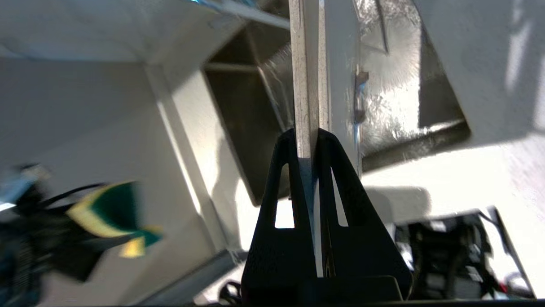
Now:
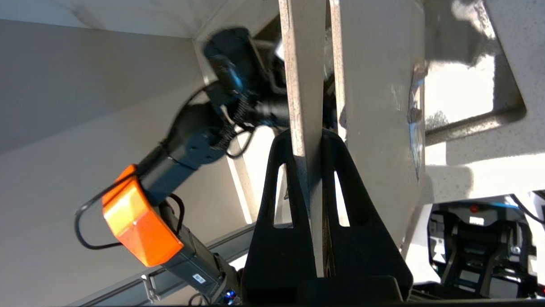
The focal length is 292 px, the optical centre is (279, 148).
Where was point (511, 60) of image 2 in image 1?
[453, 86]
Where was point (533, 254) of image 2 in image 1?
[489, 252]
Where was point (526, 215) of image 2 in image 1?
[480, 217]
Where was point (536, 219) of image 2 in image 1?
[489, 220]
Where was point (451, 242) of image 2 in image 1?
[417, 247]
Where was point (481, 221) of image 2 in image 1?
[442, 228]
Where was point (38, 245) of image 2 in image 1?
out of view
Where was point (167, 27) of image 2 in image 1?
[115, 53]
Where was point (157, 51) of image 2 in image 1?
[106, 78]
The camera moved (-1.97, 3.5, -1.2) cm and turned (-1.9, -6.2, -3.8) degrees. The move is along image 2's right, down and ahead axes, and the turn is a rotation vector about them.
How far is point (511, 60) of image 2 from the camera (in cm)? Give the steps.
Same point in image 1: (453, 86)
Lens distortion: small
Without the rotation = (453, 86) rotated by (1.9, 6.2, 3.8) degrees = (505, 84)
Disparity in y = 84 − 60 = 24 px
Pixels from centre = 84 − 148 = -64 px
Depth = (focal length × move down − pixels from centre × move ahead) / disparity = (292 × 3.5 − (-64) × (-1.2)) / 24 = (1022 − 76.8) / 24 = 945.2 / 24 = 39.4 cm
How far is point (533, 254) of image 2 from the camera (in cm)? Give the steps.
Same point in image 1: (489, 252)
Lens distortion: small
Without the rotation = (489, 252) rotated by (1.9, 6.2, 3.8) degrees = (530, 266)
Disparity in y = 266 − 254 = 12 px
Pixels from centre = 266 − 148 = 118 px
Depth = (focal length × move down − pixels from centre × move ahead) / disparity = (292 × 3.5 − 118 × (-1.2)) / 12 = (1022 − (-141.6)) / 12 = 1163.6 / 12 = 97.0 cm
